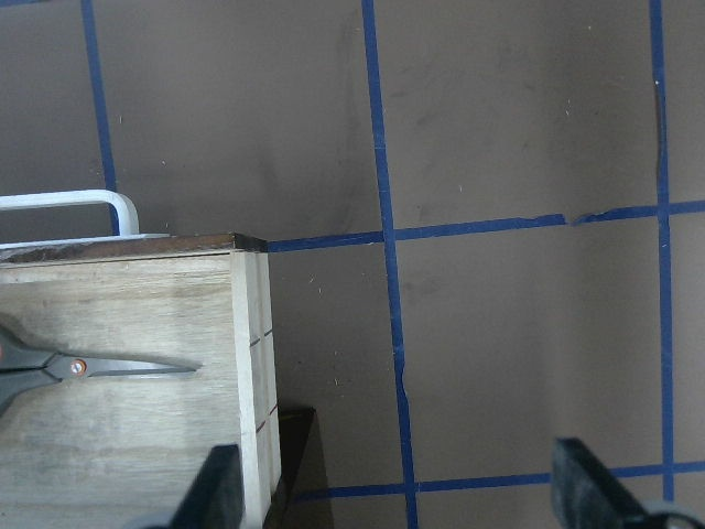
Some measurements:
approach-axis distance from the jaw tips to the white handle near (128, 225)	16.1 centimeters
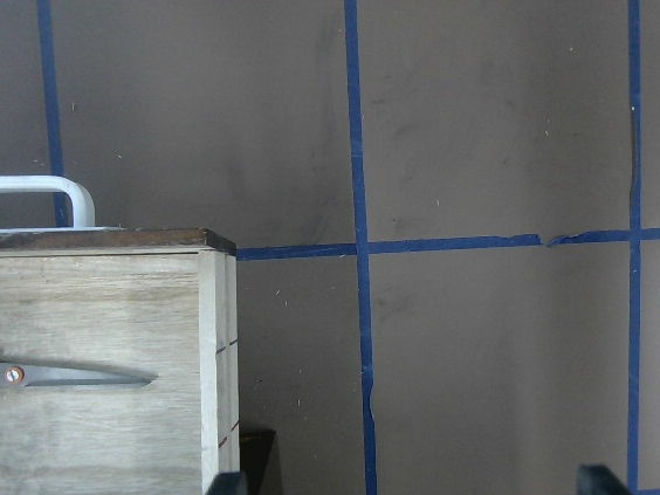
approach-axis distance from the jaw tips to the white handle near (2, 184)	15.0 centimeters
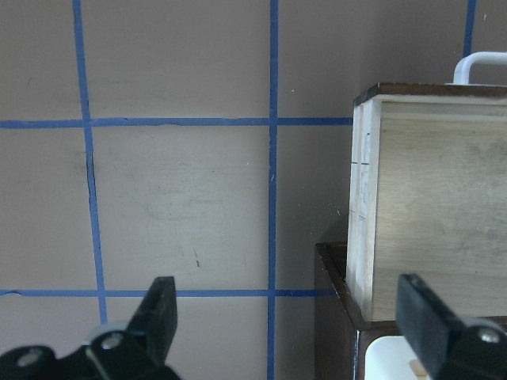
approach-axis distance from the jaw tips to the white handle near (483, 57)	19.6 centimeters
